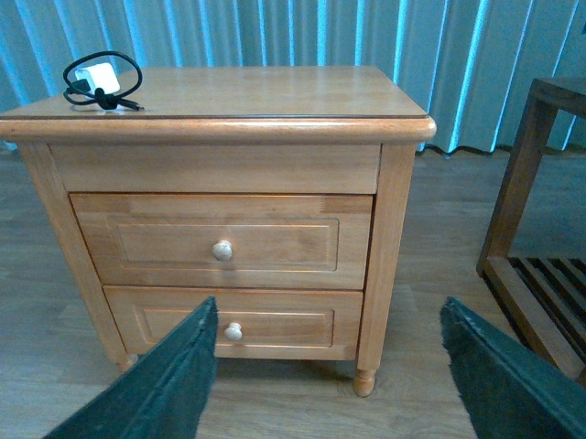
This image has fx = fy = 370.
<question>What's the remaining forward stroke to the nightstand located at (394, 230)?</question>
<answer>around 30.9cm</answer>
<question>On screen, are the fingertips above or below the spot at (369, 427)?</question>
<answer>above</answer>
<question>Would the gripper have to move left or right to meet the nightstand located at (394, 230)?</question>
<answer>right</answer>
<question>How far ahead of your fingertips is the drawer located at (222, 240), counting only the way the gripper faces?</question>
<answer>around 31.9cm</answer>
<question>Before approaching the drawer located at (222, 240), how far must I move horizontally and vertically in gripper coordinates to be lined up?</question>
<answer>left by 10.1cm and down by 18.3cm</answer>
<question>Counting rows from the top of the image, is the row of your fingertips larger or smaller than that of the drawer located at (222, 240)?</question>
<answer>larger</answer>
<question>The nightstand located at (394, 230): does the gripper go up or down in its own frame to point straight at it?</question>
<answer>down</answer>
